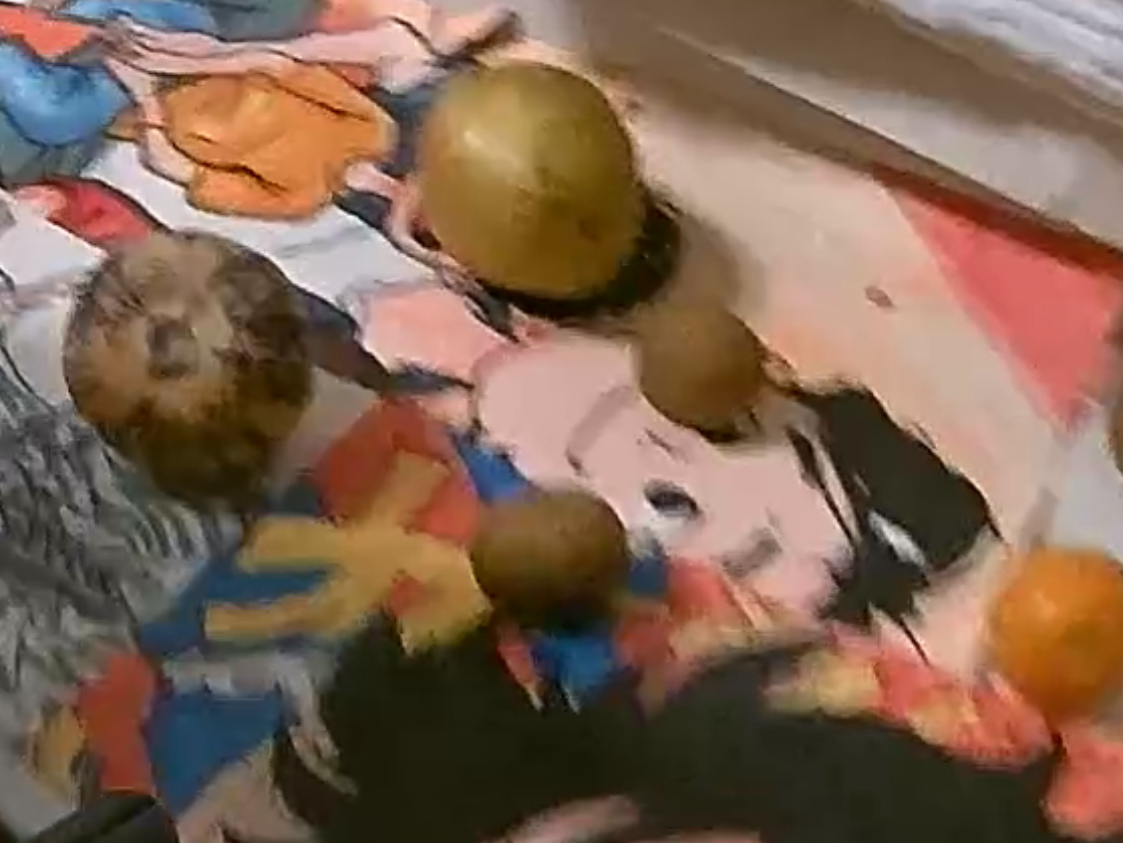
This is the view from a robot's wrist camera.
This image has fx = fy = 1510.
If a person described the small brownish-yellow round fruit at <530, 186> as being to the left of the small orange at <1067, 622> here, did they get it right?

Yes.

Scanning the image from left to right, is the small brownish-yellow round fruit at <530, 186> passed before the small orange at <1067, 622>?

Yes.

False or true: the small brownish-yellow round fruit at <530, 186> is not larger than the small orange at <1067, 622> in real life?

False.

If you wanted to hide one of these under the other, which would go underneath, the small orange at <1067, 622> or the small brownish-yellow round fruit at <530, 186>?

The small orange.

